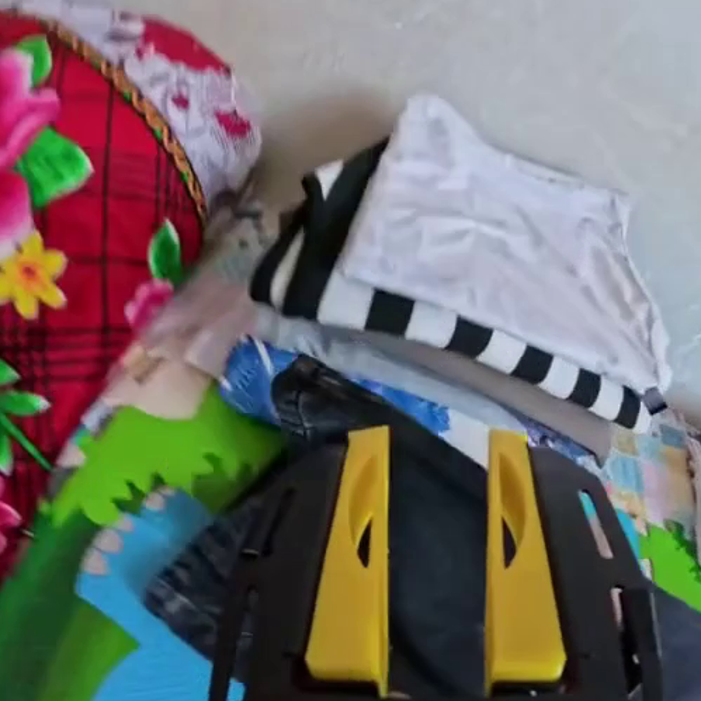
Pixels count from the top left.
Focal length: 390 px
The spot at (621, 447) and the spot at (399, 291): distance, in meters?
around 0.600 m

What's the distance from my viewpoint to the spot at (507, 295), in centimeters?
around 36.3 cm

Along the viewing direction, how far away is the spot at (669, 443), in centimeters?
around 67.5 cm

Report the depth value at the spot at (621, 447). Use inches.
around 24.5 in

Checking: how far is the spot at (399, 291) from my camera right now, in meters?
around 0.332 m

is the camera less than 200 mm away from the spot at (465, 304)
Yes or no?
no

